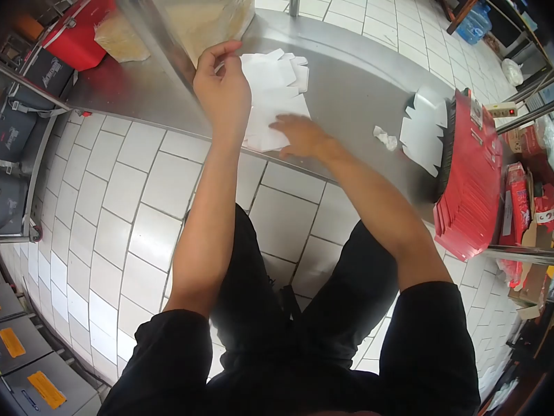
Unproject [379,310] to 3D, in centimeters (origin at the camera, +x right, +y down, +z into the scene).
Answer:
(20.4, 20.2, 35.0)

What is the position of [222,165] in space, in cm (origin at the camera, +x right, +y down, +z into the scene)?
(-6.6, -5.1, 24.9)

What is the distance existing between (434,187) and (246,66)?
0.670 m

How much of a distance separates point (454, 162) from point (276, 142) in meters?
0.477

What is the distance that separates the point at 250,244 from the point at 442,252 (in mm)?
816

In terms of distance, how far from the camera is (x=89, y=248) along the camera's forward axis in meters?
0.668

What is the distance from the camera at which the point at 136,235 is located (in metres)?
0.669

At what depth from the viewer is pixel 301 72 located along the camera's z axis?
1.708ft

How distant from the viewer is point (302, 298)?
65.7 centimetres

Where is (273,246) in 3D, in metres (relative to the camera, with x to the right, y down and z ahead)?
(-0.009, 0.124, 0.677)

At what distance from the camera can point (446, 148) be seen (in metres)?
0.519

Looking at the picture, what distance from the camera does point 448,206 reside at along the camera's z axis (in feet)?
1.340

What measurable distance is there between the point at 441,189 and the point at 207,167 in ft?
2.146

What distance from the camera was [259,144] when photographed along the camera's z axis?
0.496m

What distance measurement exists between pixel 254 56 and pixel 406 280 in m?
0.669

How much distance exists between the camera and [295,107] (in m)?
0.507

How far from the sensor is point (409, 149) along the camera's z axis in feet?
1.716
